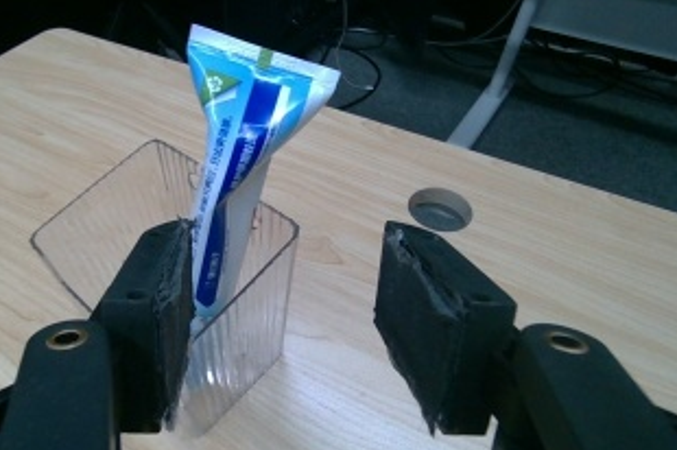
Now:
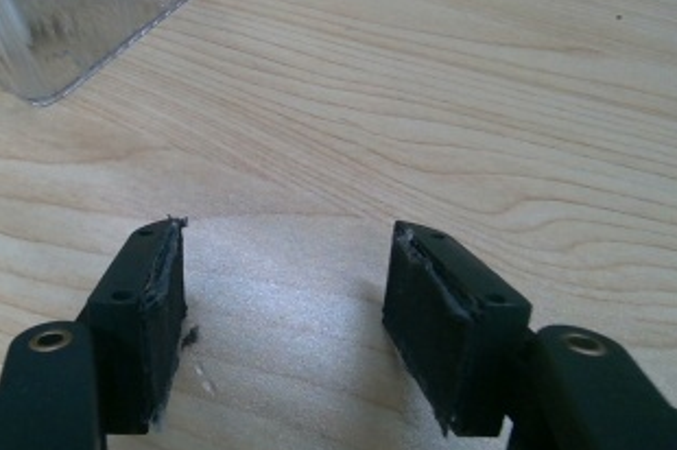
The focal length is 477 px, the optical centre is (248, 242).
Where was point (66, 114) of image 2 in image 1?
[208, 443]
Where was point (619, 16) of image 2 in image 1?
hidden
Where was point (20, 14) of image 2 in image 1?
[198, 418]
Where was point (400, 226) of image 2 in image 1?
on the gripper
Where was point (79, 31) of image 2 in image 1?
[220, 407]
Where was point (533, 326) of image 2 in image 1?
on the gripper
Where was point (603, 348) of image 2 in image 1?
on the gripper
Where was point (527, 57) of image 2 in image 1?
hidden
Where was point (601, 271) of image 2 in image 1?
out of view
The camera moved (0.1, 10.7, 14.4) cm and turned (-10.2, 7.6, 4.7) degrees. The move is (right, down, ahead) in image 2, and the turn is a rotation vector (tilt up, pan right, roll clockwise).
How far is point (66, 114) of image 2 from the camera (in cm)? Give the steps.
Match in image 1: (208, 443)
Lens distortion: small
With the camera's turn undone = (208, 443) rotated by (10.2, -7.6, -4.7) degrees = (160, 357)
Parallax in y = 357 - 114 = 243 px
Pixels from centre = 357 - 242 = 115 px
Depth = (focal length * move down - pixels from centre * move ahead) / parallax = (477 * 10.7 - 115 * 14.4) / 243 = (5103.9 - 1656) / 243 = 3447.9 / 243 = 14.2 cm
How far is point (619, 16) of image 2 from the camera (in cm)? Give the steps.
Match in image 1: hidden, so can't triangulate
Estimated depth ~ 16.4 cm
